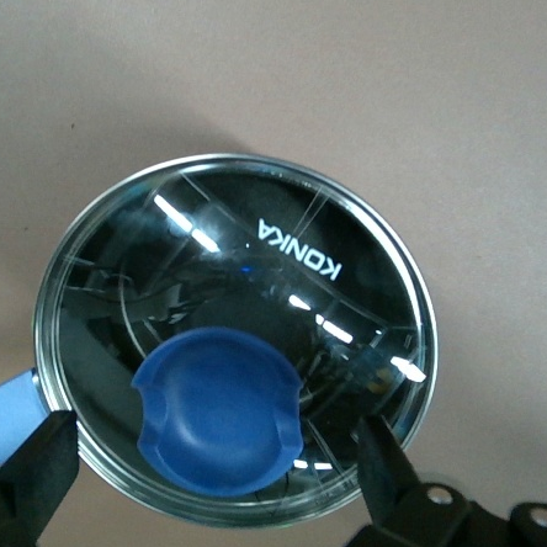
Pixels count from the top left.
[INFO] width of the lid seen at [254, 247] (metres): 0.17
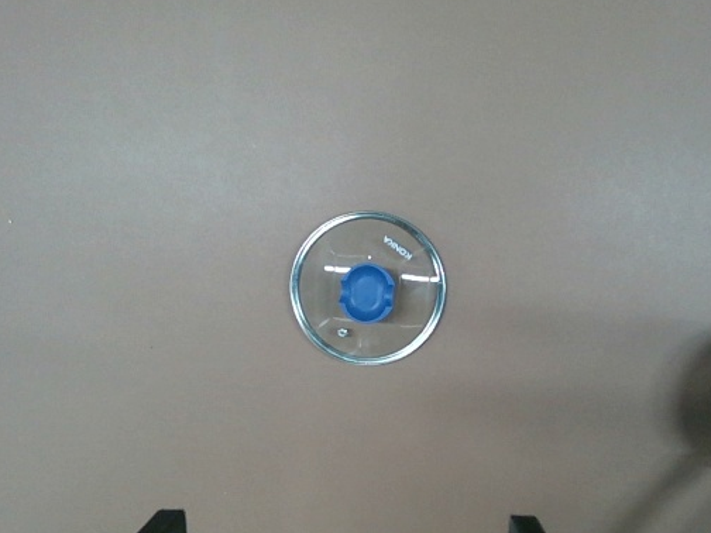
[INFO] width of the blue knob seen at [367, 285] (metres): 0.05
